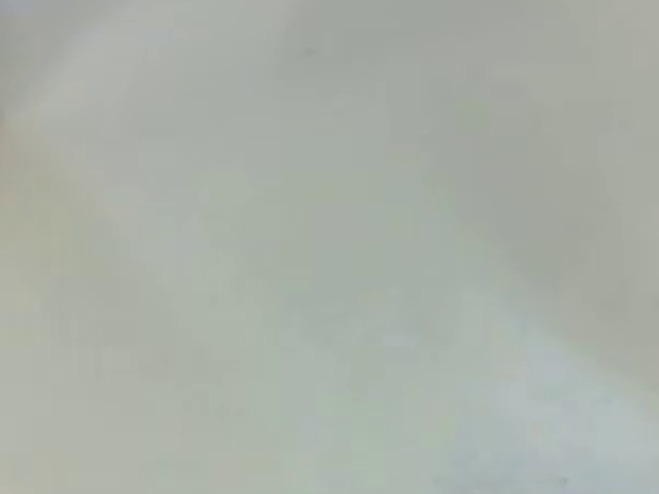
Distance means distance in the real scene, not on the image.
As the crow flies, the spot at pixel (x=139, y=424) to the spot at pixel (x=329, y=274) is 8.1 centimetres.
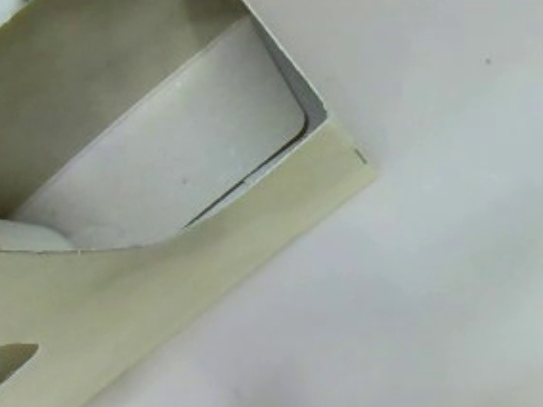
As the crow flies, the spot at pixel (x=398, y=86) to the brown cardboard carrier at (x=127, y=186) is 11.1 centimetres.
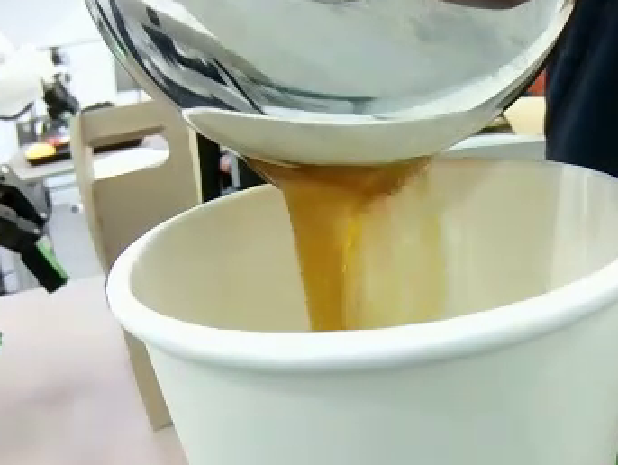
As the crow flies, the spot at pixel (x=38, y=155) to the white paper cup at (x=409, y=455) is 207.7 centimetres.
